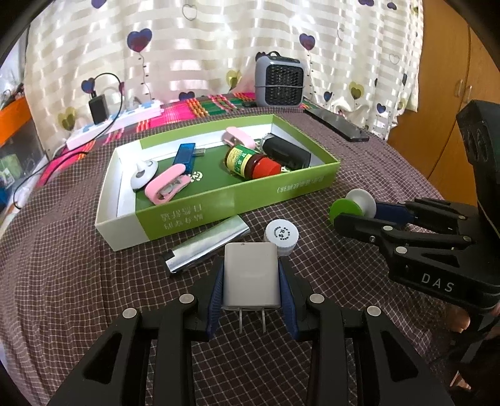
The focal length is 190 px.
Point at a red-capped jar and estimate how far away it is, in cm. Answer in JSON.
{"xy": [250, 162], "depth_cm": 18.4}
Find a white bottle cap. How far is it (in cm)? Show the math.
Location: (282, 234)
Endpoints: (269, 222), (293, 248)
Size in the image = sqrt((293 - 269)^2 + (248 - 222)^2) = 35 px
Real size: about 2.8 cm
Depth = focal length * real size / size in the image = 190 * 2.8 / 35 = 15.2 cm
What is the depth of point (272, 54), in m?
0.343
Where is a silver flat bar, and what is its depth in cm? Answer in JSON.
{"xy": [206, 248], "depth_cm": 14.2}
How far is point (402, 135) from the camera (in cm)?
68.0
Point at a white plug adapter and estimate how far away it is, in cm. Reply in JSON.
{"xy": [251, 274], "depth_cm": 10.4}
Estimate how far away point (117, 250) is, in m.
0.136
